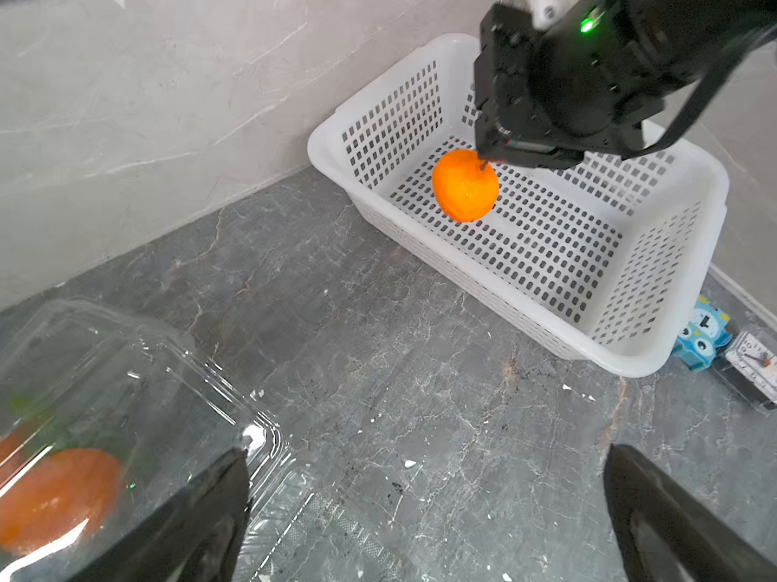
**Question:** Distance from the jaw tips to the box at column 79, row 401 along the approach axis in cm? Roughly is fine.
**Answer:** 17 centimetres.

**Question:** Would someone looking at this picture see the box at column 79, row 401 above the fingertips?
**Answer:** Yes.

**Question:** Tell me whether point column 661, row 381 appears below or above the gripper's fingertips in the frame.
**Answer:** Above.

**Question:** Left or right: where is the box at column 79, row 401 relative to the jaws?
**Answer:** Left.

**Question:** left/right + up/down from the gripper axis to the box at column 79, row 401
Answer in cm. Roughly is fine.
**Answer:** 30 centimetres to the left, then 15 centimetres down.

